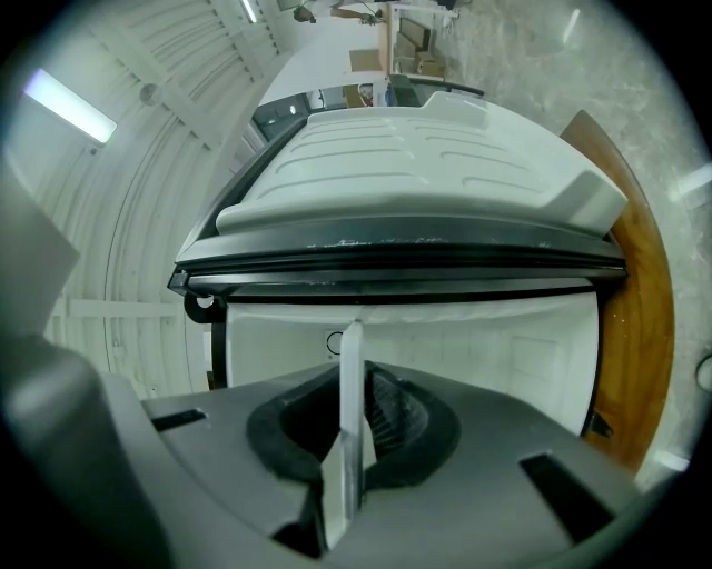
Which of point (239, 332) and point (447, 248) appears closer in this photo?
point (447, 248)

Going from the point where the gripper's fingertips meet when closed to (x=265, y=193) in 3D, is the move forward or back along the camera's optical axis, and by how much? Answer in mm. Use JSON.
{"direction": "forward", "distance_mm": 34}

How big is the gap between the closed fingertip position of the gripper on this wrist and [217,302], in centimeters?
13.5

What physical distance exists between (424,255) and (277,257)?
75mm

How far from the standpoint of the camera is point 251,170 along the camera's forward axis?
0.509ft

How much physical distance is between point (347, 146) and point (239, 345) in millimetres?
260

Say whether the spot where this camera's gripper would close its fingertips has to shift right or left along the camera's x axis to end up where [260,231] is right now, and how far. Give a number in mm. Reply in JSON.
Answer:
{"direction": "left", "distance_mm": 49}

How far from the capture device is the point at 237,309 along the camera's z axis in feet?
0.454

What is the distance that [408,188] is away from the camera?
0.295 ft

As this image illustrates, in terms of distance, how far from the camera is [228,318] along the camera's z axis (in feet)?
0.451

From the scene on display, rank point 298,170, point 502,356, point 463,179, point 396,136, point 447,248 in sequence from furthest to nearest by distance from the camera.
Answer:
point 502,356
point 396,136
point 298,170
point 463,179
point 447,248

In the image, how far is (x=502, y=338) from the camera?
28.0 centimetres

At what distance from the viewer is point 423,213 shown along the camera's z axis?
0.090 metres

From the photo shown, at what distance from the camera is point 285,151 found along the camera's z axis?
0.643 ft

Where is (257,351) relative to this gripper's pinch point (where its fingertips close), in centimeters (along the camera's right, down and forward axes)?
(-9.9, 2.2, 5.5)

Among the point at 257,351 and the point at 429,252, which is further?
the point at 257,351

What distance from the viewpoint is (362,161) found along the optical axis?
0.501 ft

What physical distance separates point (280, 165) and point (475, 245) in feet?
0.721

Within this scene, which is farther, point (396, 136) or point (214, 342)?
point (396, 136)

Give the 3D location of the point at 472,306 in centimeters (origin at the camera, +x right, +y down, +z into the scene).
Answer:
(9.4, 1.9, 11.8)

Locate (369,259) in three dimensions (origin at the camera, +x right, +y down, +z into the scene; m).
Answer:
(0.007, -0.011, 0.081)

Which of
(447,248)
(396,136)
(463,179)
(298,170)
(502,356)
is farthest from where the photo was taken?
(502,356)

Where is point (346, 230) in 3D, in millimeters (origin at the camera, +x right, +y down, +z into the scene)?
(-4, -27, 83)

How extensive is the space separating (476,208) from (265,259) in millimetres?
128

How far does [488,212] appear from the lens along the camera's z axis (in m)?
0.084

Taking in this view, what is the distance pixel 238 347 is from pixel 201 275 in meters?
0.082
